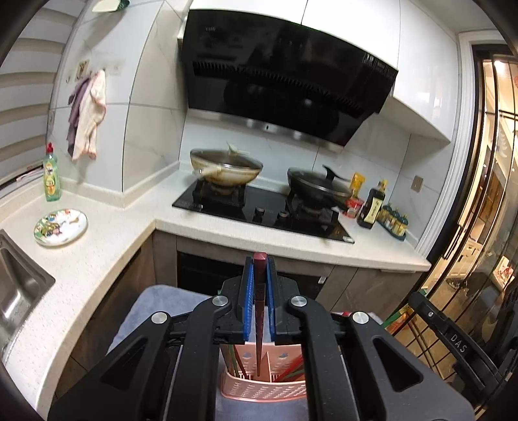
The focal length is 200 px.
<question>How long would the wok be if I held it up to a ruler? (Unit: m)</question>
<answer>0.288 meters</answer>
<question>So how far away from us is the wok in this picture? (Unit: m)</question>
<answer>0.709 meters</answer>
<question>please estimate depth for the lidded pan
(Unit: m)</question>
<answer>0.773 meters</answer>
